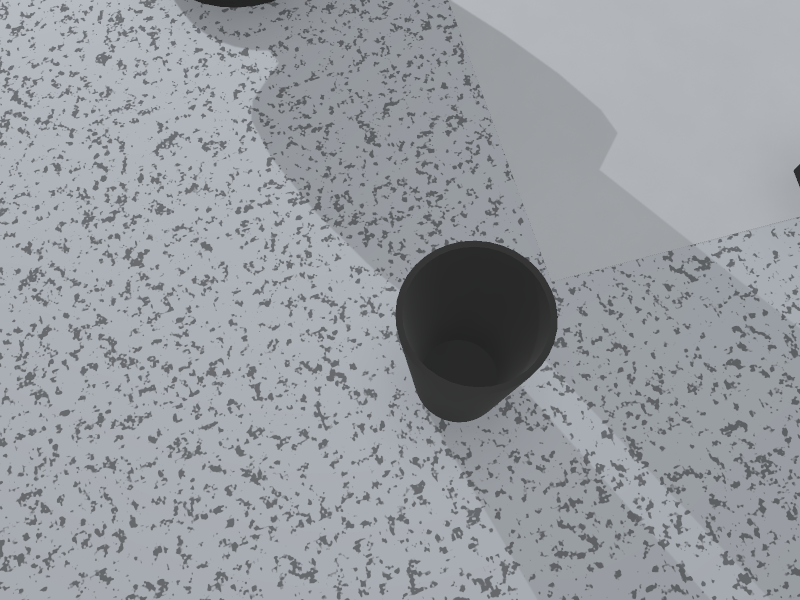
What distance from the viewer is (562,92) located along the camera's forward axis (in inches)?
20.16

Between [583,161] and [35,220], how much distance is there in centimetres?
33.1

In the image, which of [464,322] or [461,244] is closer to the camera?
[461,244]

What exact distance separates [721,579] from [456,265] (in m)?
0.214

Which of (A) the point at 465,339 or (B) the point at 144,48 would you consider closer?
(A) the point at 465,339

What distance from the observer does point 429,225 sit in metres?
0.480

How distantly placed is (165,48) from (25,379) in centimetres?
22.6

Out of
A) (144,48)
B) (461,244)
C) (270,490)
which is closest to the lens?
(461,244)

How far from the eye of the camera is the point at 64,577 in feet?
1.350

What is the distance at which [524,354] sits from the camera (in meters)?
0.386

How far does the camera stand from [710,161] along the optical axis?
1.626 feet

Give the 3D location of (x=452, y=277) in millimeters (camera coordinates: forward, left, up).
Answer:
(381, -25, 11)

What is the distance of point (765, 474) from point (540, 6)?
1.054 feet

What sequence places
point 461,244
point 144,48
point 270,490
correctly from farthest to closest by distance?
point 144,48 > point 270,490 > point 461,244

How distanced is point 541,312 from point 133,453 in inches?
9.10

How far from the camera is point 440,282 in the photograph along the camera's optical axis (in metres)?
0.381

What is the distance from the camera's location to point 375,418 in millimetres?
440

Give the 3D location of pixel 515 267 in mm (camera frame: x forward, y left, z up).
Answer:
(361, -51, 14)

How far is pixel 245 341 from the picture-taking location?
0.455 meters

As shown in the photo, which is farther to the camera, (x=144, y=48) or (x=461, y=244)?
(x=144, y=48)

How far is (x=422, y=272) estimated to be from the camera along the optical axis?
0.358m

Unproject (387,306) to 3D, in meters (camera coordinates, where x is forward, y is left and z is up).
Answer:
(0.462, 0.007, -0.004)
